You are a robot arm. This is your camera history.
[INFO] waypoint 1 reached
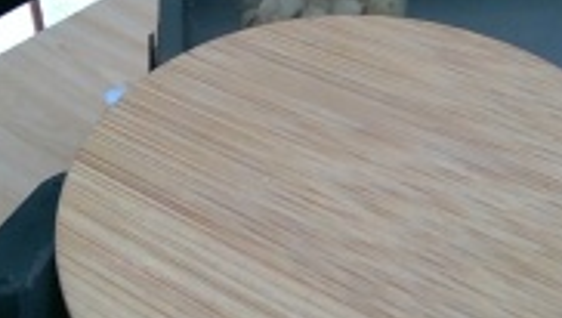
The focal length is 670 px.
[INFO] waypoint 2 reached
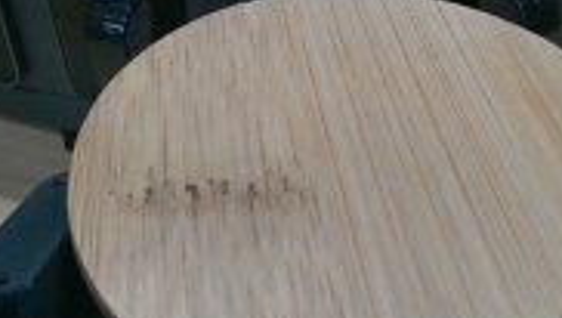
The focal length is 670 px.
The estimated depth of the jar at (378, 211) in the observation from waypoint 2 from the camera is 7.2 cm.
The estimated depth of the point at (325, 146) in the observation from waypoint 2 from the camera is 7.8 cm.
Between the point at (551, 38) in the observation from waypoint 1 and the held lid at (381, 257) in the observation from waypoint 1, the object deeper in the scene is the point at (551, 38) in the observation from waypoint 1.
